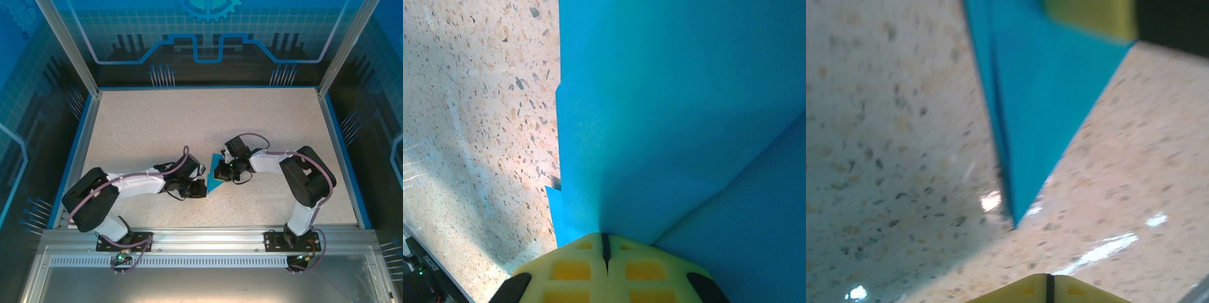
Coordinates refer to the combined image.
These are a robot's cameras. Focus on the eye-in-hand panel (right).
- Could you tell me how far to the left or right the paper plane at (1039, 91) is from the fingers?
- left 0.5 cm
- What advance is still needed to bring the fingertips level with the paper plane at (1039, 91)?
- 3.9 cm
- From what the wrist cam shows, up or down to be dead-on the paper plane at (1039, 91)?
- up
